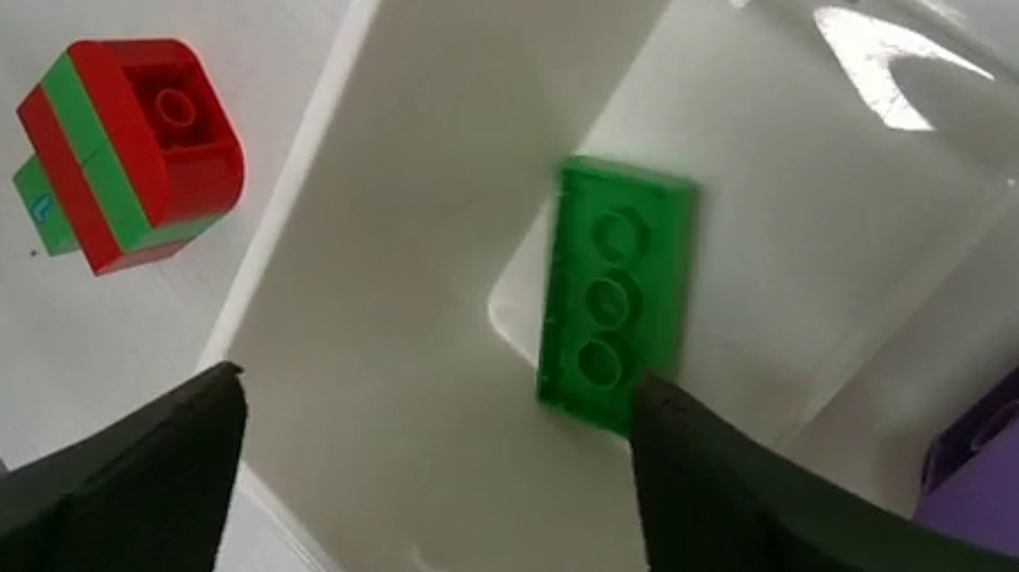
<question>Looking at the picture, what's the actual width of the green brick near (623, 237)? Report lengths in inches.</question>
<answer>1.3 in</answer>
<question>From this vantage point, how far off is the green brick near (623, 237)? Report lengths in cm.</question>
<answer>20.4 cm</answer>
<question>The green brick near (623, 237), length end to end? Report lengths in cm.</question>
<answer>6.3 cm</answer>
